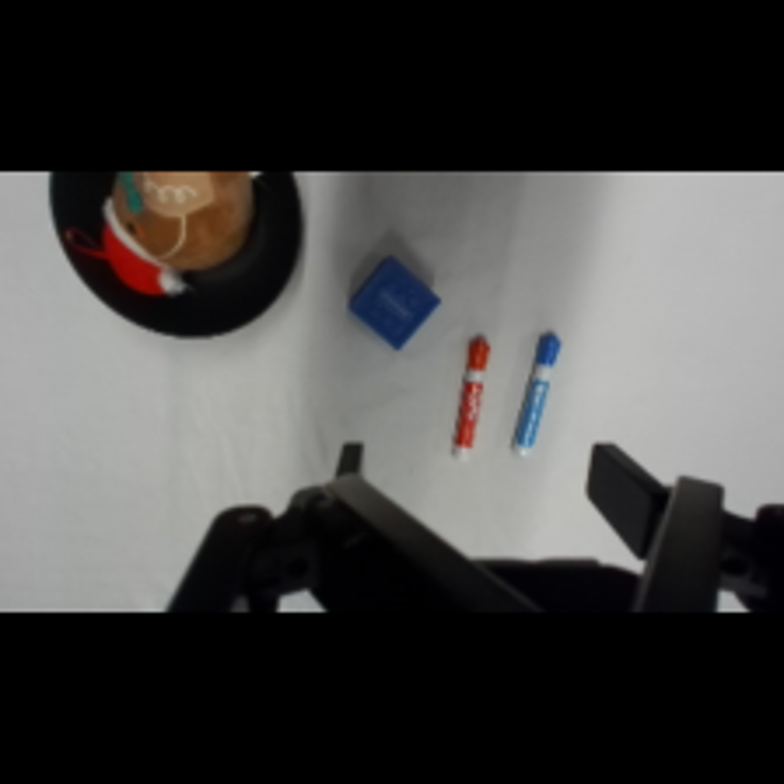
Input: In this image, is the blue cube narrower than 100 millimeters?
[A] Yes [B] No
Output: A
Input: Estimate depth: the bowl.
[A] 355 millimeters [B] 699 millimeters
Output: A
